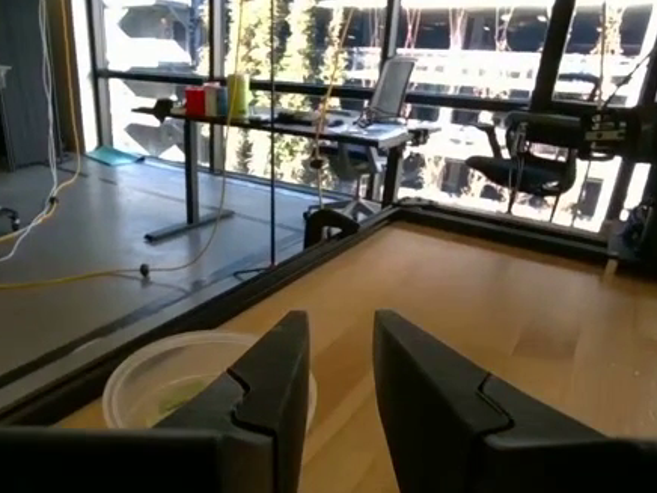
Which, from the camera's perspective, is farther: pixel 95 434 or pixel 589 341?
pixel 589 341

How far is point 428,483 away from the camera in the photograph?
74mm

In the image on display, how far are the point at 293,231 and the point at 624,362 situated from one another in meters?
2.921

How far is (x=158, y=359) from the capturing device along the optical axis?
0.270m

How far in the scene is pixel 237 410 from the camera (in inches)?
2.42

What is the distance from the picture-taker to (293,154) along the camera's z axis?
12.353 ft

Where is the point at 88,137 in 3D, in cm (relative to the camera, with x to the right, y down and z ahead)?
(-244.1, -110.2, 473.0)

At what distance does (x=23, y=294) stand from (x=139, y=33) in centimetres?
311.2

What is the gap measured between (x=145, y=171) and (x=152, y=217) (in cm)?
131.9

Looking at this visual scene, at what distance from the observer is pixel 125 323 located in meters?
2.063

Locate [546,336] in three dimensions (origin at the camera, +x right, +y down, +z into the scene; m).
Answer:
(0.214, 0.090, 0.503)

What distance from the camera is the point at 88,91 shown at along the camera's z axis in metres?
4.591

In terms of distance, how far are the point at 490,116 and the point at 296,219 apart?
4.839 ft

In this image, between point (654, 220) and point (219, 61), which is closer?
point (654, 220)

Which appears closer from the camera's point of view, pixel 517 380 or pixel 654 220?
pixel 517 380

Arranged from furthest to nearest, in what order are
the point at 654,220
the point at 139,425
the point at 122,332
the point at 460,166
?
the point at 460,166 → the point at 122,332 → the point at 654,220 → the point at 139,425

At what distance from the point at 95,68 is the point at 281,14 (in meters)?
2.148

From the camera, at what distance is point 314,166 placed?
2.517 m

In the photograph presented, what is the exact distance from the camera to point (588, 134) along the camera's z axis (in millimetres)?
571

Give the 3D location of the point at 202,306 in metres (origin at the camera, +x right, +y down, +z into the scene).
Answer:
(-0.121, 0.057, 0.457)

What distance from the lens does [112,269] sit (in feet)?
8.400

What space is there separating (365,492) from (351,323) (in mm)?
206

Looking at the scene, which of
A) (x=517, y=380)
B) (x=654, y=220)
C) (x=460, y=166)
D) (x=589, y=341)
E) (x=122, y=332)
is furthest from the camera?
(x=460, y=166)
